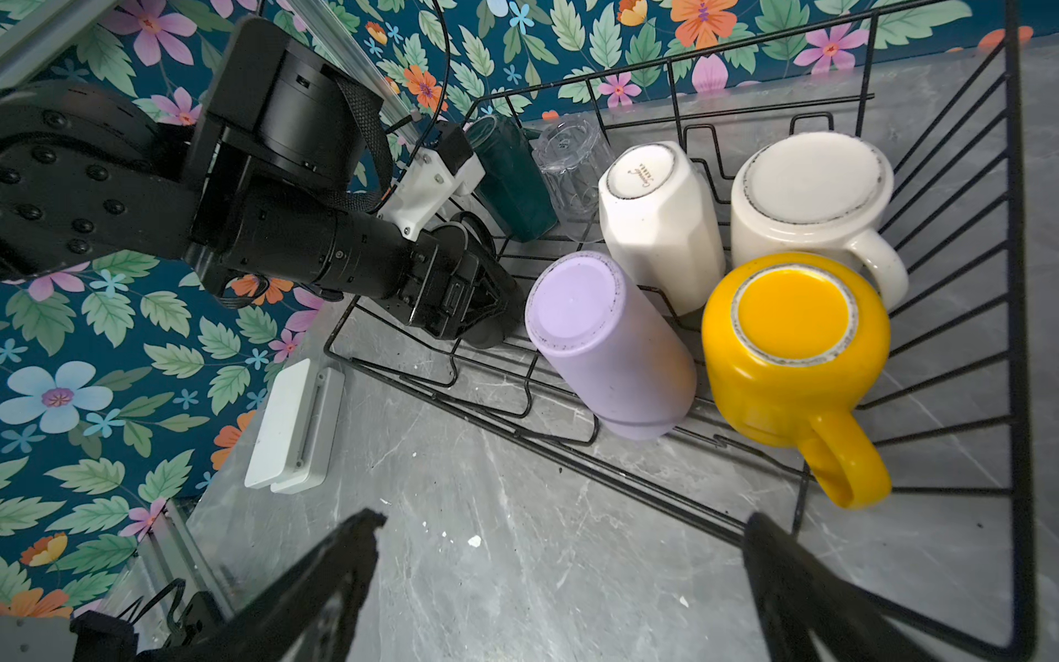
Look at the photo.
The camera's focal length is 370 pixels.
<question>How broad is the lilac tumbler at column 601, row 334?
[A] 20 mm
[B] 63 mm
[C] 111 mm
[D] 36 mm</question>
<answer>B</answer>
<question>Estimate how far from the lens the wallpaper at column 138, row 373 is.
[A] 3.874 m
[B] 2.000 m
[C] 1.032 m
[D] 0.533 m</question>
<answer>D</answer>
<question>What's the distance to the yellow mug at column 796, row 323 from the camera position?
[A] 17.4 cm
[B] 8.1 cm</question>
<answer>A</answer>
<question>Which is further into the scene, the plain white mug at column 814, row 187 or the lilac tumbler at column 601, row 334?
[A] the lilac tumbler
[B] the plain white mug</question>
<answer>B</answer>
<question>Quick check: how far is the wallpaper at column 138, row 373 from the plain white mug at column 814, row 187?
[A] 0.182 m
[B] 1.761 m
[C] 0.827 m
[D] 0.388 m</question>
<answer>C</answer>
